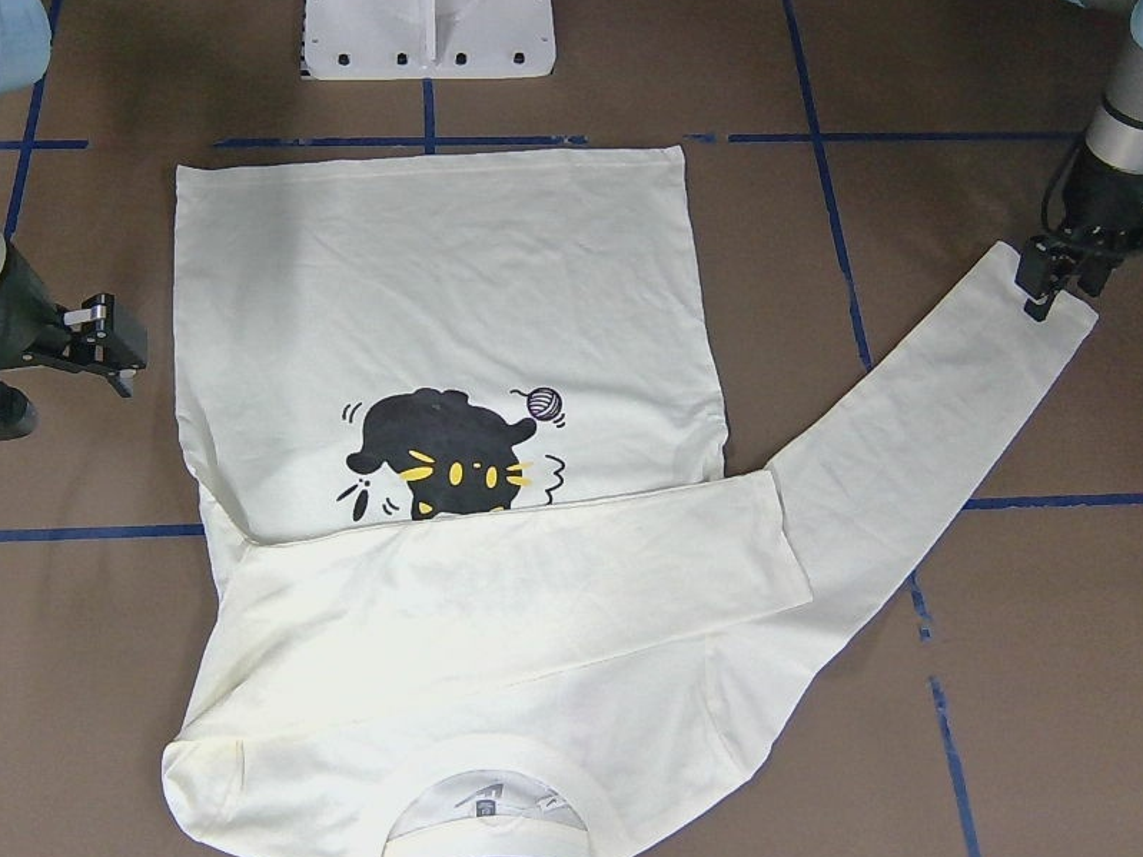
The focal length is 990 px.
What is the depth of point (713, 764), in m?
0.755
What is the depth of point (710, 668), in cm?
78.5
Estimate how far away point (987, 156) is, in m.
1.023
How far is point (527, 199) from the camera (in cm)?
97.2
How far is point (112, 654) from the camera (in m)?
0.778
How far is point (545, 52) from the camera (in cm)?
104.3
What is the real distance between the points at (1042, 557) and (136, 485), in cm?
77.6
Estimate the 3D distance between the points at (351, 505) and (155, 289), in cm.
28.5
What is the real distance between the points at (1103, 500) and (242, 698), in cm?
75.2
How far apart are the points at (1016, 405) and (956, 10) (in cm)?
49.5
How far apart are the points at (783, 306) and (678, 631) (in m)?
0.333
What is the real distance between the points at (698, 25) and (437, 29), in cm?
29.3
